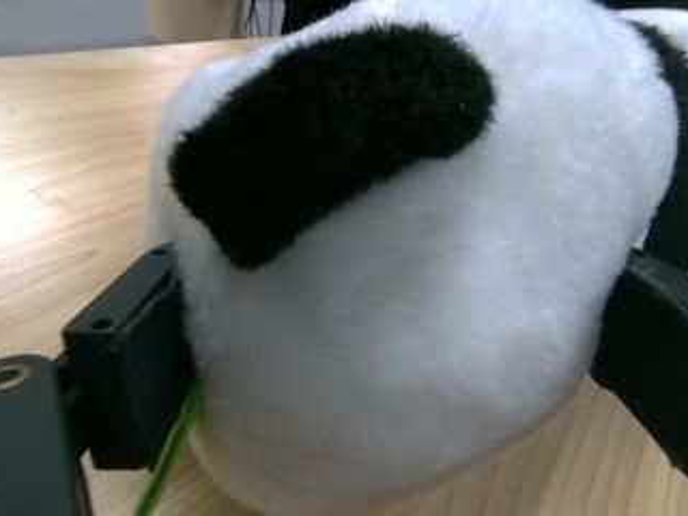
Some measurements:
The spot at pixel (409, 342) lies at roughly 0.075m from the camera.
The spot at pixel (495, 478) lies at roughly 0.159m from the camera.
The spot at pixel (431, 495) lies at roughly 0.149m from the camera.
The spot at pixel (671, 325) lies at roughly 0.071m from the camera.
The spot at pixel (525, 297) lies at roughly 0.077m from the camera.
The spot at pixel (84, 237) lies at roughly 0.193m from the camera.
